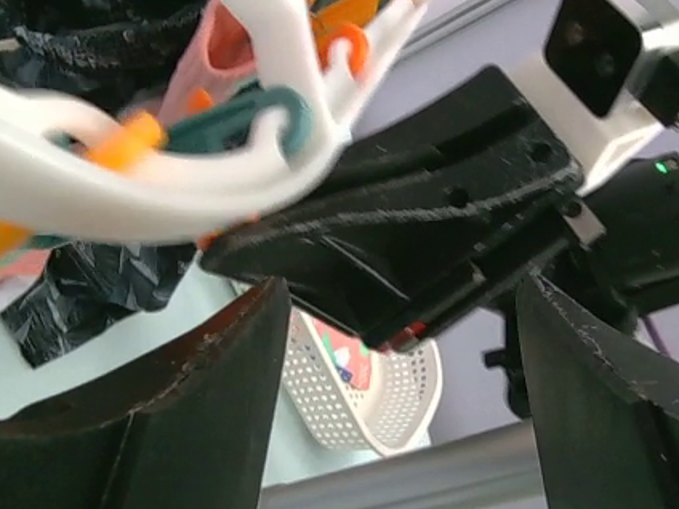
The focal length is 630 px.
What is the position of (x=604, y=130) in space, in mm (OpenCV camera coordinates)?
(98, -46, 218)

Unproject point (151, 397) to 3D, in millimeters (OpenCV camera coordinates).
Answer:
(-24, 18, 85)

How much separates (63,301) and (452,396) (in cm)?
64.5

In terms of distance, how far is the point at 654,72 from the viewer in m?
0.201

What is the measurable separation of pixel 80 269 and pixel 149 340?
0.379 feet

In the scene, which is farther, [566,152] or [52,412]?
[566,152]

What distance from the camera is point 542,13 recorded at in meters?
0.965

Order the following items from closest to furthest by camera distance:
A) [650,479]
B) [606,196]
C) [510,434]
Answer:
[650,479]
[510,434]
[606,196]

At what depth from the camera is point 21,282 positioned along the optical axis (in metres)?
0.460

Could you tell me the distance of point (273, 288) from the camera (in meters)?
0.137

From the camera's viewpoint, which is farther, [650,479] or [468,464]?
[468,464]

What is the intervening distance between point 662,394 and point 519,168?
144 millimetres

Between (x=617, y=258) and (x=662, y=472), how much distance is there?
0.732 feet

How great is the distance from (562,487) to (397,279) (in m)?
0.123

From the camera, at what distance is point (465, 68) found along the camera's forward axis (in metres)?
1.032

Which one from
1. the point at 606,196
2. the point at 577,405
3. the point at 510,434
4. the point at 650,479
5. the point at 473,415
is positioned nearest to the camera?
the point at 650,479

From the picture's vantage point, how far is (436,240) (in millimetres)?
215

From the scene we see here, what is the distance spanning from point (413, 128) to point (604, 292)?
0.412ft

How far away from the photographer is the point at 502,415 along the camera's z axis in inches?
36.72

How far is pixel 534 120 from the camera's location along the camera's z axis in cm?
21.9

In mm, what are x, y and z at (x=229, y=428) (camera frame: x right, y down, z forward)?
(-18, 28, 106)

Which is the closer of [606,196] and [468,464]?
[468,464]

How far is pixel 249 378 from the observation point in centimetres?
11.6
